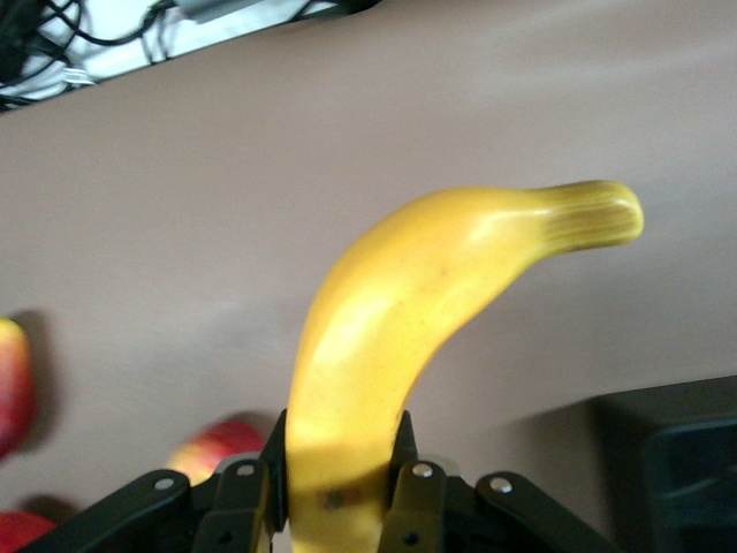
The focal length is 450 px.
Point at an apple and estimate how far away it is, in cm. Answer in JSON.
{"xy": [16, 377], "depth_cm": 34.8}
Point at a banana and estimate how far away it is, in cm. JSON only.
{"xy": [431, 265], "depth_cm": 11.1}
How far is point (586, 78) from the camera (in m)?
0.355
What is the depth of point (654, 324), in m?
0.355
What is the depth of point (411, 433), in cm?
14.3
